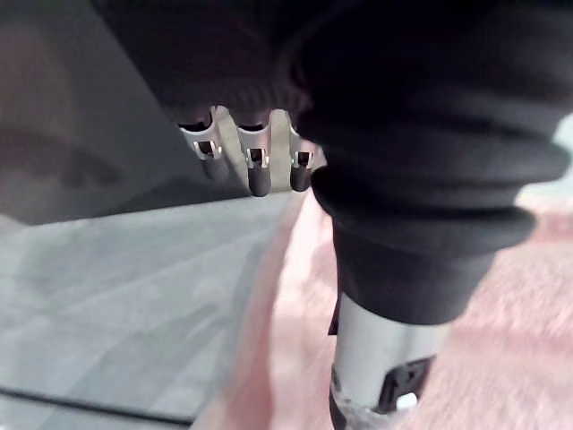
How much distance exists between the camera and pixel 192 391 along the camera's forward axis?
8.33 inches

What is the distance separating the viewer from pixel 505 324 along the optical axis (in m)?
0.179

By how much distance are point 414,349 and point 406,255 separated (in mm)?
37

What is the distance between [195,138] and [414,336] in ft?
0.444

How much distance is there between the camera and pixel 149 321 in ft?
0.840

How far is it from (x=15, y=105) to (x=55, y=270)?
0.198m

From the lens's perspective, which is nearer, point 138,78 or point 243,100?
point 243,100

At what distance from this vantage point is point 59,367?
254 millimetres

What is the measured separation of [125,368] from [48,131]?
9.03 inches

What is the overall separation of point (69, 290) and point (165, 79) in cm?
34.2

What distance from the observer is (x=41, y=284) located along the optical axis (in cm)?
32.4

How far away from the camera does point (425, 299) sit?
6.8cm

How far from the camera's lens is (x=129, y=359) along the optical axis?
24.0 cm

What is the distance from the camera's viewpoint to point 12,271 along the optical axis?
0.350m

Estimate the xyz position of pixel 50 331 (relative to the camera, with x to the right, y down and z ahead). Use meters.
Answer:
(-0.258, 0.114, 0.282)

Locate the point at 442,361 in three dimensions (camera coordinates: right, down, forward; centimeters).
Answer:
(9.8, 9.1, 17.7)

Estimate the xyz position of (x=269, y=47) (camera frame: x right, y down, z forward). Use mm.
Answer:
(-5, -36, 55)

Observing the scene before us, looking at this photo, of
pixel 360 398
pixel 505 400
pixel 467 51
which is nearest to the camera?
pixel 467 51

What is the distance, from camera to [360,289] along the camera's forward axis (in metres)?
0.076

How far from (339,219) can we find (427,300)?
30mm

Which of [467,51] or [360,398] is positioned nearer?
[467,51]

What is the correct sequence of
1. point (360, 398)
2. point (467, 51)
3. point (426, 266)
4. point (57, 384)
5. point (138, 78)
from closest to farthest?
point (467, 51) → point (426, 266) → point (360, 398) → point (138, 78) → point (57, 384)

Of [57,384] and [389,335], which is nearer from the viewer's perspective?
[389,335]
